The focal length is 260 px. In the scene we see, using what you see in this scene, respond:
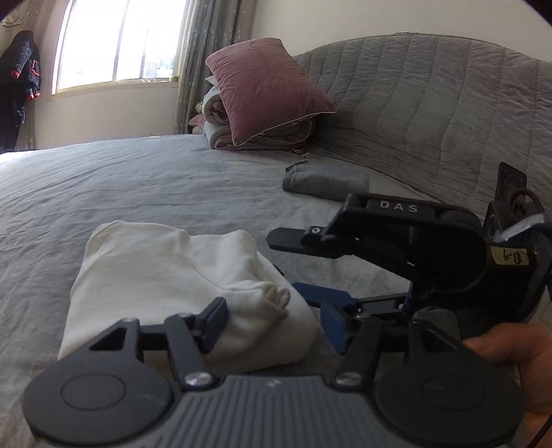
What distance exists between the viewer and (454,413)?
41 millimetres

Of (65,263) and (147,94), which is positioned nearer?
(65,263)

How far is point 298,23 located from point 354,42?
0.805 metres

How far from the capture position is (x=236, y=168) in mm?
733

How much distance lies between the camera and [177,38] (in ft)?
6.491

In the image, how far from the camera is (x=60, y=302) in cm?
18.6

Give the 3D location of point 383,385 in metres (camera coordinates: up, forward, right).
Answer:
(-0.039, 0.058, 0.030)

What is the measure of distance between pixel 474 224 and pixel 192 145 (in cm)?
120.4

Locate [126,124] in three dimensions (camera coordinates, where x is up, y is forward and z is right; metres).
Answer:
(1.180, 2.082, -1.481)

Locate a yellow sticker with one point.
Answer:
(511,257)

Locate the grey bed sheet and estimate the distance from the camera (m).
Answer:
(138,179), 0.569 m

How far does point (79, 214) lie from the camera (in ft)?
1.174

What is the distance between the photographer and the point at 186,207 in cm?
43.7

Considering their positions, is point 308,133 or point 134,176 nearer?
point 134,176

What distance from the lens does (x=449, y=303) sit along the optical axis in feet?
0.491

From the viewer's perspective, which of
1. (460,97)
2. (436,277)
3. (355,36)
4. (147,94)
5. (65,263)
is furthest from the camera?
(147,94)

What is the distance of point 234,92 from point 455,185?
865mm

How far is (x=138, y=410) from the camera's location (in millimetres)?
47

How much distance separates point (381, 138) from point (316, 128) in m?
0.432
